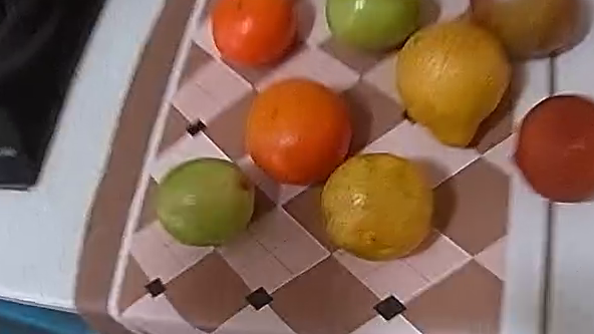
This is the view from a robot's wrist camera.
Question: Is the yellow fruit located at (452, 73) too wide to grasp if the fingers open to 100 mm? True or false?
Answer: False

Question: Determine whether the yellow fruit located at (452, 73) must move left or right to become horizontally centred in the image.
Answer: Left

